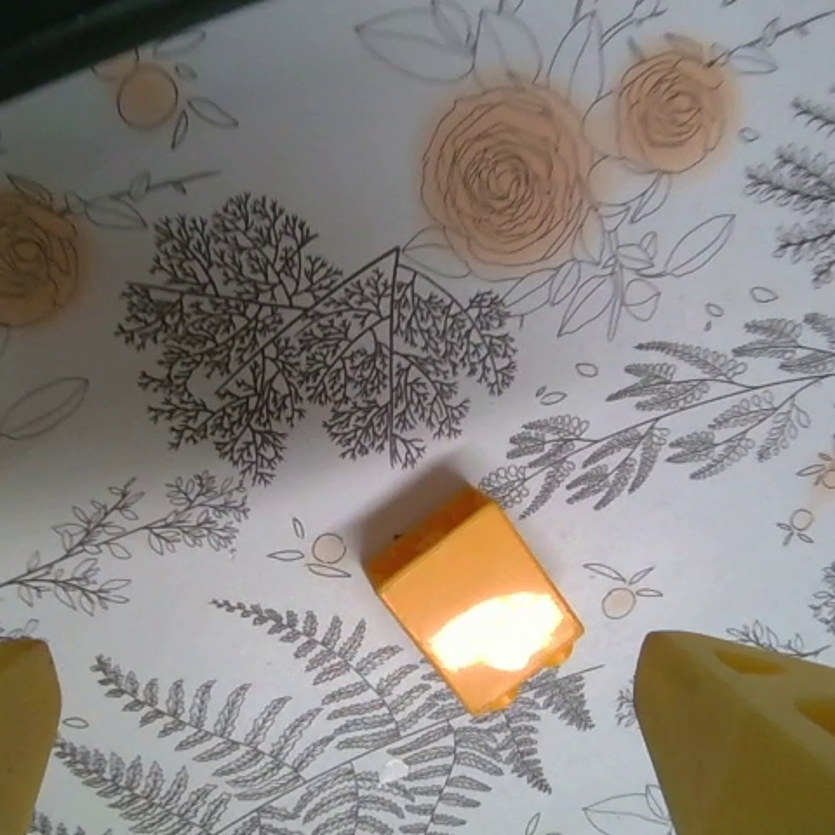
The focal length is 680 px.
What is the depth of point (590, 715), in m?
0.168
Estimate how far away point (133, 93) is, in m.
0.136
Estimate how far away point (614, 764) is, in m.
0.170
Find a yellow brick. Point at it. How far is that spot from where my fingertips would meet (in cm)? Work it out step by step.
Where the fingertips would meet: pixel (345, 666), depth ≈ 9.4 cm
Yellow brick: pixel (460, 581), depth ≈ 14.2 cm
Forward = object depth - fingertip depth = 14.2 - 9.4 = 4.8 cm
Right of the fingertips ≈ 2.5 cm
Down from the fingertips ≈ 0.0 cm
Straight-line distance = √(forward² + right² + down²) = √(4.8² + 2.5² + 0.0²) = 5.4 cm
